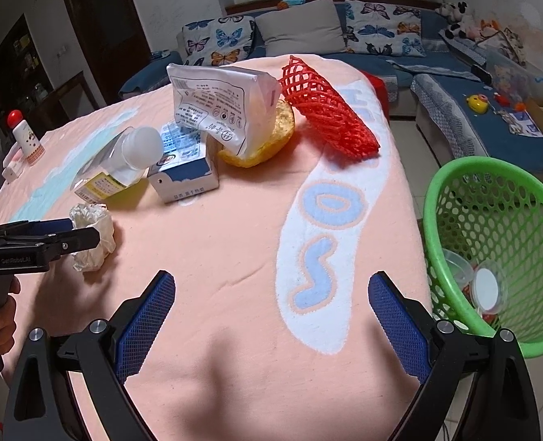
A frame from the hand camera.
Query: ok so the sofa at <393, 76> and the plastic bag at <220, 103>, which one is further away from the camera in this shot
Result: Looks like the sofa.
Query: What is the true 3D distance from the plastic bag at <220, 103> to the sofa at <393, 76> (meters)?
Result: About 1.360 m apart.
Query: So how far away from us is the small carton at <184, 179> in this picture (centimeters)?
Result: I'd say 23.0 cm.
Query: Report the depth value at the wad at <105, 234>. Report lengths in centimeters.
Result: The wad at <105, 234> sits about 20.6 cm away.
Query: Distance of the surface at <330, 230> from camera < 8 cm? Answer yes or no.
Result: No
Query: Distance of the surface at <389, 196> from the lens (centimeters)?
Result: Around 20.6 cm.
